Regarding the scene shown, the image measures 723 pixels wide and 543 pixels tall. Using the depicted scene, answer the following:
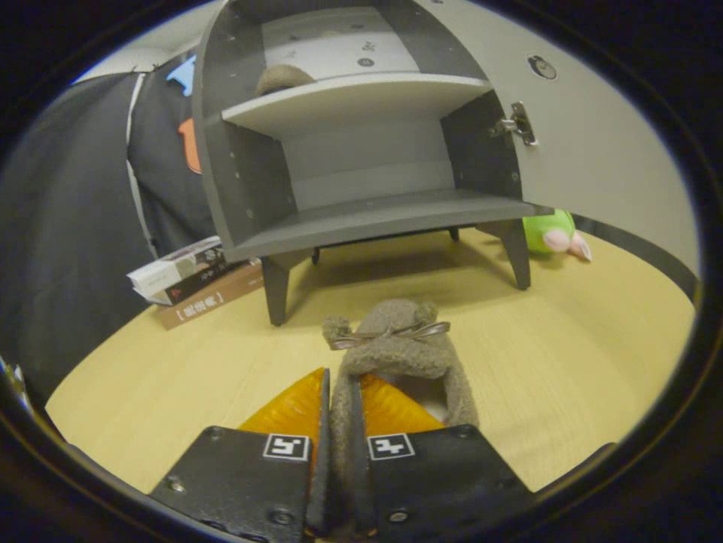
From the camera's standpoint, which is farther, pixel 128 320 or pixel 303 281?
pixel 128 320

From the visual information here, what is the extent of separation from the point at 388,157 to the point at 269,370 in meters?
0.46

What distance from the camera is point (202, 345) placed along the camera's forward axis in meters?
0.30

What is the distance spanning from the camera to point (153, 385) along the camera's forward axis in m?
0.21

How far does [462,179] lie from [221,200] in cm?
40.6

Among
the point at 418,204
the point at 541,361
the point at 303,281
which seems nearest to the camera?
the point at 541,361

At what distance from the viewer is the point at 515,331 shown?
0.748 feet

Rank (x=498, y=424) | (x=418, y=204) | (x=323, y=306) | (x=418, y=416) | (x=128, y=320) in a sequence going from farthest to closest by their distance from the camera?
(x=128, y=320), (x=323, y=306), (x=418, y=204), (x=498, y=424), (x=418, y=416)

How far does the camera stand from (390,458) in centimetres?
5.6

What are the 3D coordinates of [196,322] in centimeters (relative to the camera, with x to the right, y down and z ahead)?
(-29.9, 10.5, 37.0)

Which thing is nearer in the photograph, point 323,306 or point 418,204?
point 418,204

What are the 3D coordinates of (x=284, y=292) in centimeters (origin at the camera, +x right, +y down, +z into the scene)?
(-10.5, 3.2, 32.3)

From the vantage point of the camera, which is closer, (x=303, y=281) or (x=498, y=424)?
(x=498, y=424)

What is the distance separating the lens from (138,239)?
0.64 m

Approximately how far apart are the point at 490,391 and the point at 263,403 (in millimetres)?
212

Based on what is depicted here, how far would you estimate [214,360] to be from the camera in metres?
0.26

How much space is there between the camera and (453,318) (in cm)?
27.7

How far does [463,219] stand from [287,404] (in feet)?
0.76

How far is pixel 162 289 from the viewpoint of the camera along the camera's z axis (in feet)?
1.08

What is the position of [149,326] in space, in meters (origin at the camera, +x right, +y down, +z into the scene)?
(-0.450, 0.130, 0.370)

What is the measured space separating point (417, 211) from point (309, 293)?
0.25m

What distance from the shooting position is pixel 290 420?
86 millimetres

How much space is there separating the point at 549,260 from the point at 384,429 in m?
0.43
